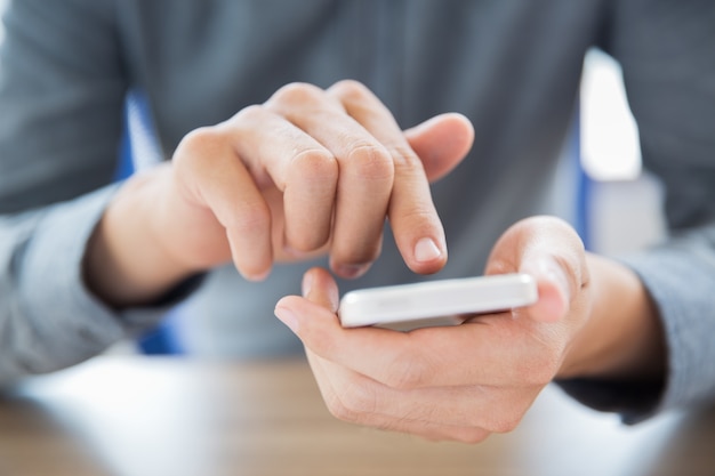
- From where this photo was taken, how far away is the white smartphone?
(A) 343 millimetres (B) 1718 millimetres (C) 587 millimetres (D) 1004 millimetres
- A
